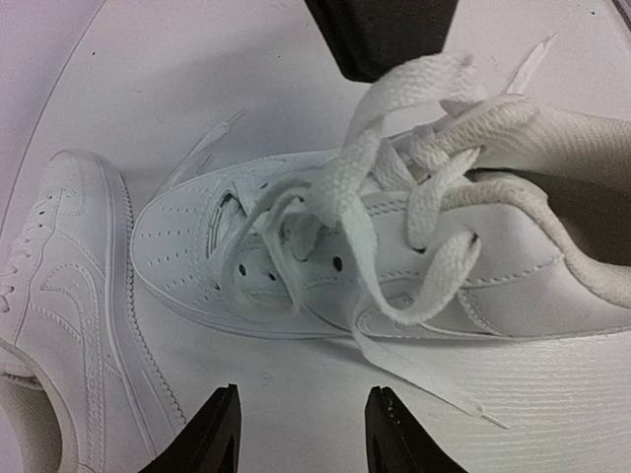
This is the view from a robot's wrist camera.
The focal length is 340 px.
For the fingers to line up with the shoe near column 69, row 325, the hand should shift 0.125 meters left.
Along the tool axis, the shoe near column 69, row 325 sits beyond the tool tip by 0.043 meters.
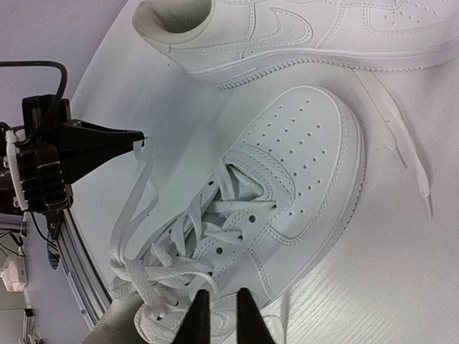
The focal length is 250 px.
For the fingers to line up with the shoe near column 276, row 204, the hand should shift 0.027 meters right.
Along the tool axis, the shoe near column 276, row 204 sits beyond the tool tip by 0.051 meters.
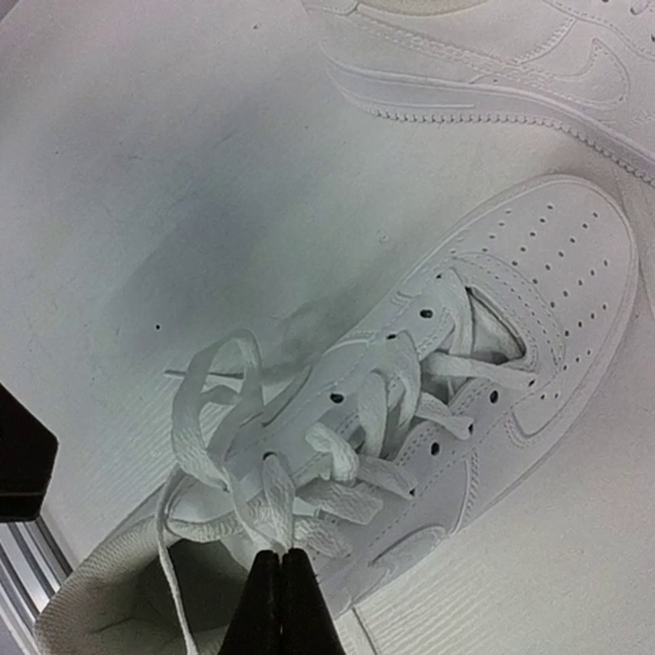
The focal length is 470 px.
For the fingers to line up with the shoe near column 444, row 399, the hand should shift 0.045 meters right.
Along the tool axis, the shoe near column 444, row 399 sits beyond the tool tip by 0.049 meters.
